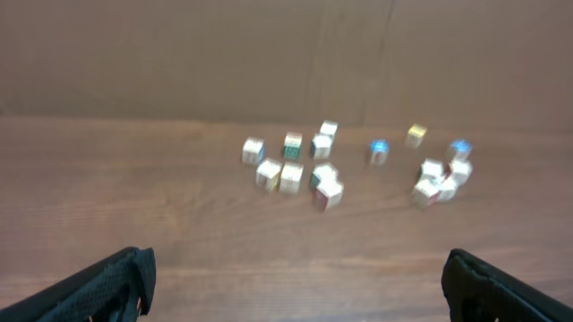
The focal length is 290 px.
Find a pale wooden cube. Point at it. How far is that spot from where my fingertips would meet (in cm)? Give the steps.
Where the fingertips would meet: at (284, 264), depth ≈ 9.5 cm
Pale wooden cube: at (416, 132), depth ≈ 62.9 cm
Ahead = object depth − fingertip depth = 62.9 − 9.5 = 53.4 cm
Right of the fingertips ≈ 28.2 cm
Down from the fingertips ≈ -9.7 cm
Straight-line distance = √(ahead² + right² + down²) = √(53.4² + 28.2² + (-9.7)²) = 61.2 cm
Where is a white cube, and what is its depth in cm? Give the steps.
Pixel: (291, 174)
Edges: (287, 193), (294, 163)
Apparent span = √((294 − 287)² + (193 − 163)²) = 31 px
Real span ≈ 5.2 cm
Depth = focal length × real span ÷ apparent span = 290 × 5.2 ÷ 31 = 48.6 cm
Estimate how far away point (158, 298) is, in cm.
30.9
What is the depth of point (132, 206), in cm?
41.5
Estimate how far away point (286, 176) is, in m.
0.460
